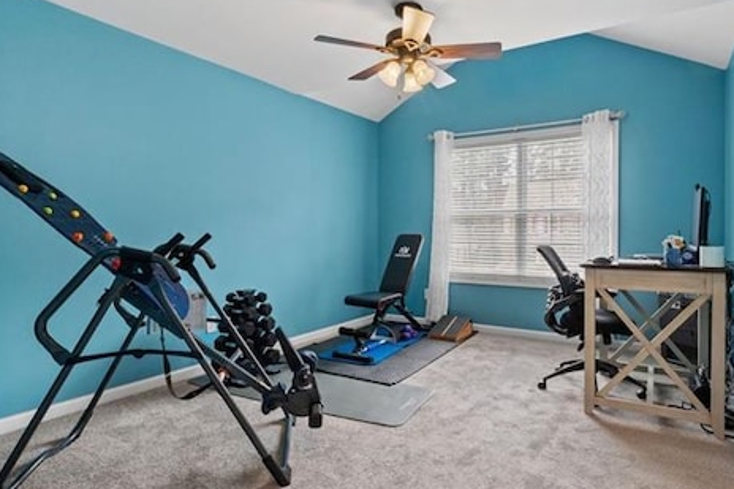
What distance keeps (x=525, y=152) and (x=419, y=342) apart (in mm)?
2328

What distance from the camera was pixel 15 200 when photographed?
102 inches

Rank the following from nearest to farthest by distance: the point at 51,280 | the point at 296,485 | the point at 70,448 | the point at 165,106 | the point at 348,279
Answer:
the point at 296,485, the point at 70,448, the point at 51,280, the point at 165,106, the point at 348,279

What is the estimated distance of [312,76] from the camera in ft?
12.5

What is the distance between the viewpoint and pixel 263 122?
3942mm

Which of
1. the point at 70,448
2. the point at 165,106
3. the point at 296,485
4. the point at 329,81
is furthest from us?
the point at 329,81

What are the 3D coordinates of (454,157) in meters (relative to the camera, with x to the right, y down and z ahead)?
(1.06, -1.03, 4.69)

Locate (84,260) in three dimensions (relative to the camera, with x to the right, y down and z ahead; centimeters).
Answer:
(-177, 10, 288)

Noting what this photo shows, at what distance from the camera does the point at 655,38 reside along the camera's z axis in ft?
10.5

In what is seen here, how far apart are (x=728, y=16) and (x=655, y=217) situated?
1.69 meters

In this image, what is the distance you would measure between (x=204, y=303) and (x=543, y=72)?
3.92m

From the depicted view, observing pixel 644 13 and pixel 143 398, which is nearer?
pixel 644 13

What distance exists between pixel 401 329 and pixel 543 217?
1.95 metres

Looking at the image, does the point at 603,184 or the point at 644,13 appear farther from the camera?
the point at 603,184

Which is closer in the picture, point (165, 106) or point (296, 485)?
point (296, 485)

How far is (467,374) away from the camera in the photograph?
124 inches

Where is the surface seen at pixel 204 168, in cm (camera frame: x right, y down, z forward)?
(-128, -62, 350)

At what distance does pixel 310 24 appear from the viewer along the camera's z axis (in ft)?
9.58

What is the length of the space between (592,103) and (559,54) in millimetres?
639

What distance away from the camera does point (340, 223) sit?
484 centimetres

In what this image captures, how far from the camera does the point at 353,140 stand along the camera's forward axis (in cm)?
496

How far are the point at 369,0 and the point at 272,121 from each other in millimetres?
1750

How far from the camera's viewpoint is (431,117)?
4.86m
